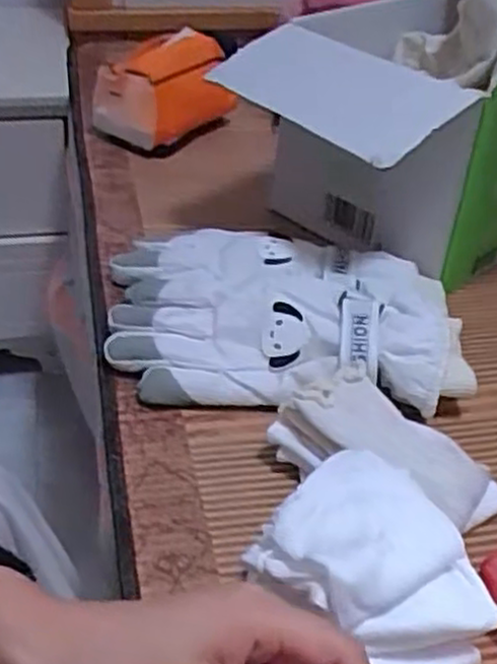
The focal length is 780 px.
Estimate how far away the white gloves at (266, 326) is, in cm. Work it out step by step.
Edge pixels: (107, 312), (460, 329)
Real size: about 26.9 cm
Size in the image = sqrt((460 - 107)^2 + (329 - 312)^2) = 353 px
Distance = focal length * real size / size in the image = 780 * 26.9 / 353 = 59.4 cm
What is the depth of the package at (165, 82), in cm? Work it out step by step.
Edge pixels: (93, 124), (224, 54)
Real size: about 16.8 cm
Size in the image = sqrt((224 - 93)^2 + (124 - 54)^2) = 149 px
Distance = focal length * real size / size in the image = 780 * 16.8 / 149 = 87.9 cm
